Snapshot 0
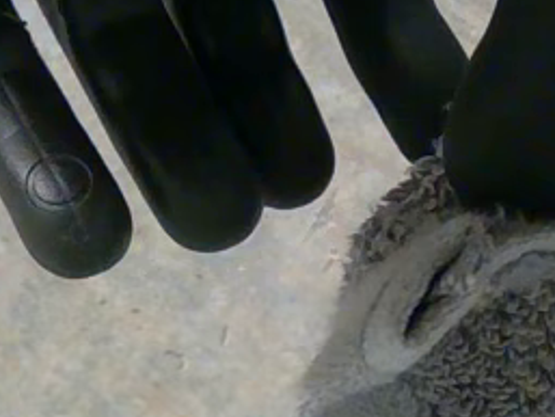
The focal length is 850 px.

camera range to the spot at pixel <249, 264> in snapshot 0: 52 cm
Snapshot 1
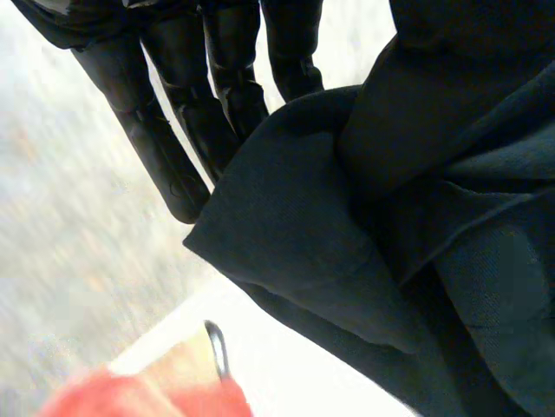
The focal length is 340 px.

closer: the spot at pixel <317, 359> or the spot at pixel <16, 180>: The spot at pixel <317, 359>
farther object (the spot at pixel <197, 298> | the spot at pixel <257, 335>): The spot at pixel <197, 298>
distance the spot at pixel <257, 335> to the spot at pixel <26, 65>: 55 cm
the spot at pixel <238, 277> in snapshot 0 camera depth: 52 cm
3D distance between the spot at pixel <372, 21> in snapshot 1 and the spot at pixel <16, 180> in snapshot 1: 81 cm
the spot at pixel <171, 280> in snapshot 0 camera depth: 51 cm
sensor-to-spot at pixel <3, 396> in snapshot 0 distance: 50 cm
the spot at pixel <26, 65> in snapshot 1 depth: 53 cm
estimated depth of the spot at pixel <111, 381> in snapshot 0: 51 cm
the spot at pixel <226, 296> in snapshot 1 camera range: 62 cm
